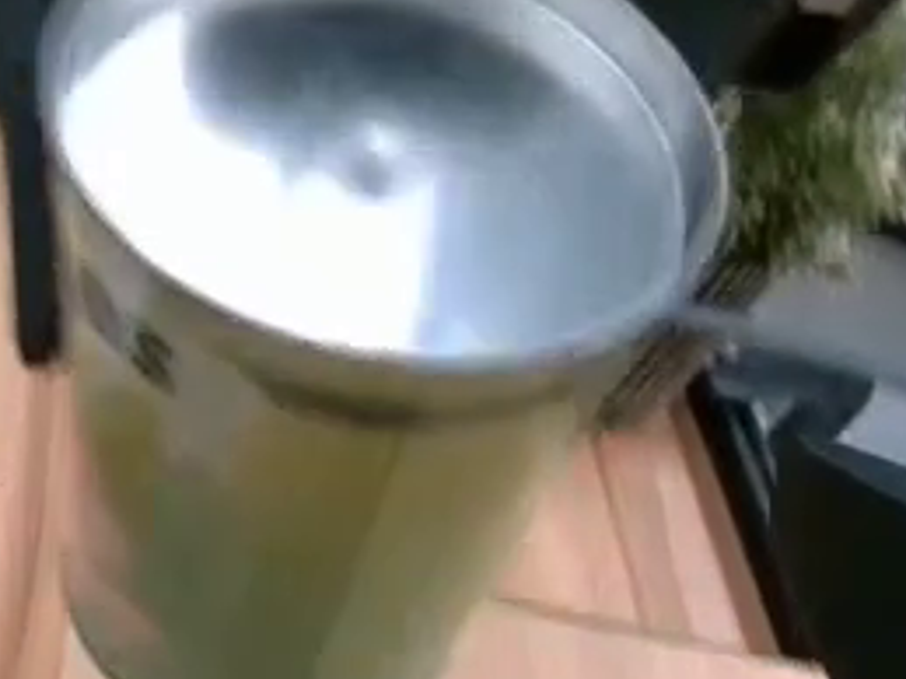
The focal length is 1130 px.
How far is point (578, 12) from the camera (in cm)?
13.0
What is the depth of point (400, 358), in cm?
9.9
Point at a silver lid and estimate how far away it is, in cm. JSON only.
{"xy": [383, 120], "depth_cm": 12.0}
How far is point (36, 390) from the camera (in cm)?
43.9
